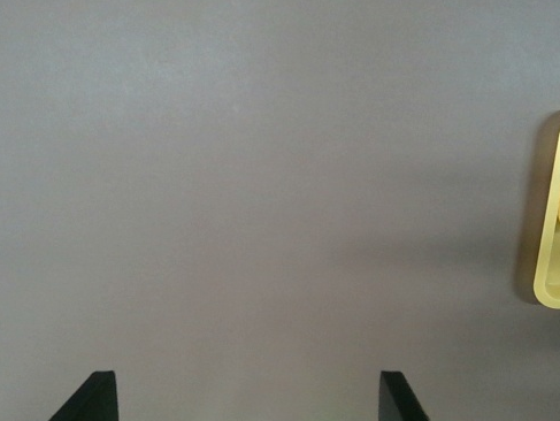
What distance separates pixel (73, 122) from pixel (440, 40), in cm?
Approximately 48.9 cm.
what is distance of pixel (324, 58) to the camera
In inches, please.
Approximately 22.3 in.
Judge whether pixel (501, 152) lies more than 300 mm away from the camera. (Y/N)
Y.
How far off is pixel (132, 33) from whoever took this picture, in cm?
Approximately 57.9 cm.
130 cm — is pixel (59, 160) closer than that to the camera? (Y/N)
Y.
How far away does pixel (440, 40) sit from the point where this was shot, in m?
Approximately 0.553 m.
